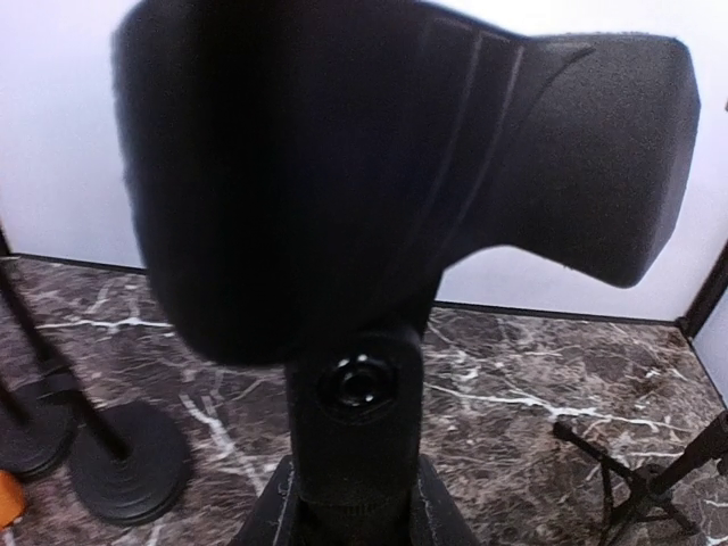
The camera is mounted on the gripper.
> Where along the depth axis is pixel (251, 507), counting from the camera in inches?
10.0 inches
> Which is nearer to the camera, would you say: pixel (471, 336) or pixel (396, 506)?
pixel (396, 506)
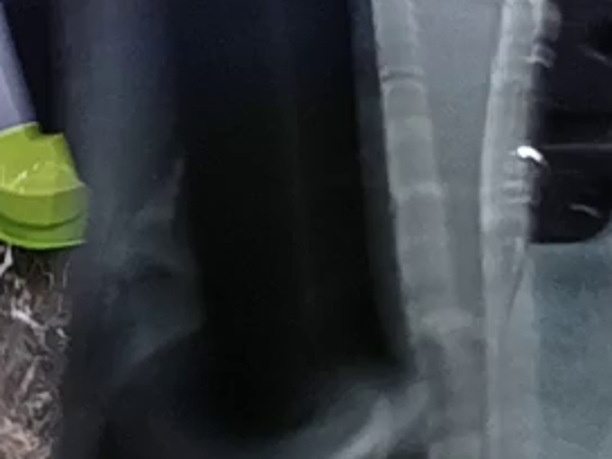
> Where along the depth axis is pixel (444, 68), counting from the camera in inches?
2.3 inches
> Which is nearer to the camera, would you say: pixel (91, 336) or pixel (608, 257)?
pixel (91, 336)
